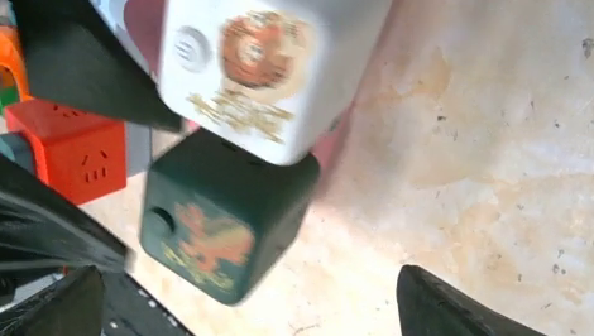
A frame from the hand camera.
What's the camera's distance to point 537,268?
0.219 meters

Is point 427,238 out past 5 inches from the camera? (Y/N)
Y

